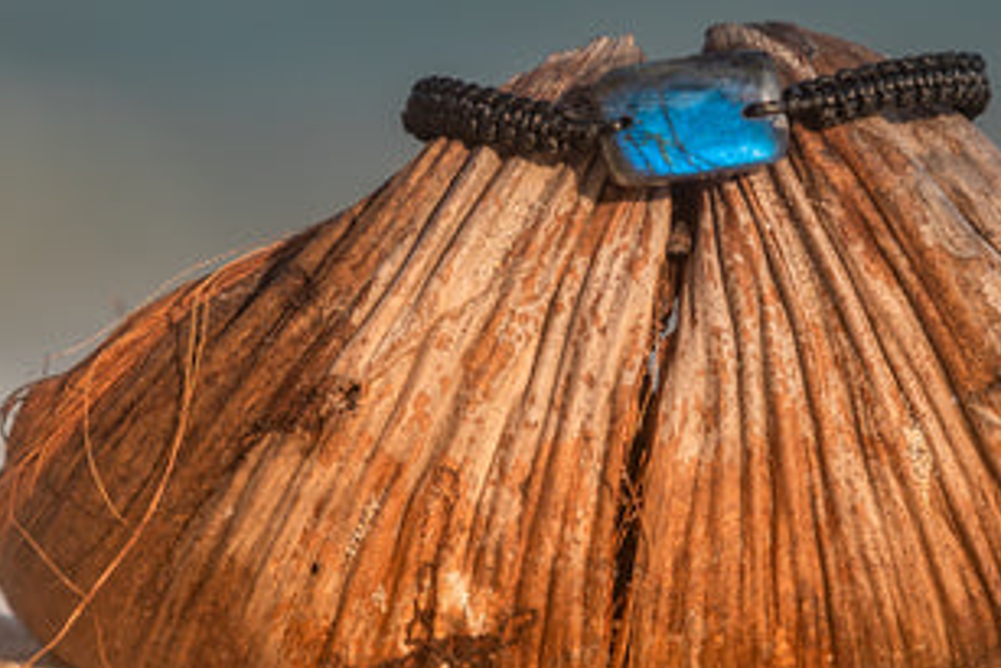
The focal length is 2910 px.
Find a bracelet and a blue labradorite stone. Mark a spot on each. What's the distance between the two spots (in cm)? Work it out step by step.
Bracelet: at (689, 109), depth ≈ 32.7 cm
Blue labradorite stone: at (689, 118), depth ≈ 32.6 cm
Difference across the image ≈ 0.1 cm
Depth difference = 32.7 − 32.6 = 0.1 cm
Total distance = √(difference across the image² + depth difference²) = √(0.1² + 0.1²) = 0.1 cm
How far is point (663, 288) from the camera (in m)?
0.327
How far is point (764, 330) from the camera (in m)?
0.319
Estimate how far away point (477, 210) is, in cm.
33.2
